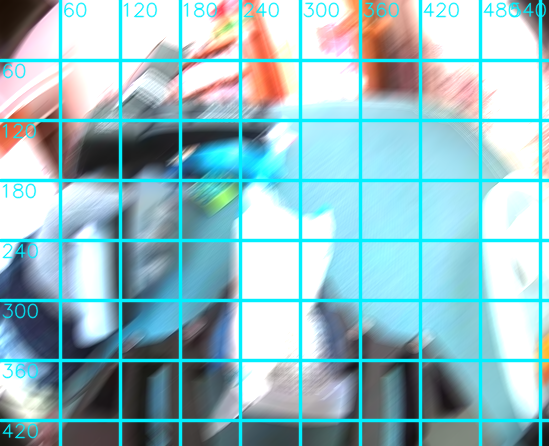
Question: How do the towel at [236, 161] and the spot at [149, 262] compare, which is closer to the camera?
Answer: the spot at [149, 262]

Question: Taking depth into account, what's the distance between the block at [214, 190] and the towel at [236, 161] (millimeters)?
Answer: 39 mm

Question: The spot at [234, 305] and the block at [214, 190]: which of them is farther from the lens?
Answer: the block at [214, 190]

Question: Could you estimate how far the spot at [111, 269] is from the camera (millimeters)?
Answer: 93 mm

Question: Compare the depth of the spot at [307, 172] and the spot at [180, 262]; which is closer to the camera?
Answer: the spot at [180, 262]

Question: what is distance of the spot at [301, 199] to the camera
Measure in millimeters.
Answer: 192 mm

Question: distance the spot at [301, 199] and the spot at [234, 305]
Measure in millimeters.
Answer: 122 mm

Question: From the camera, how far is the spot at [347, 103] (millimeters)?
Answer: 354 mm

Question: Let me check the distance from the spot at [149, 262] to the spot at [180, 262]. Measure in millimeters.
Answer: 65 mm

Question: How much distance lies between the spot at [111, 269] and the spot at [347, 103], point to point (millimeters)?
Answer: 456 mm

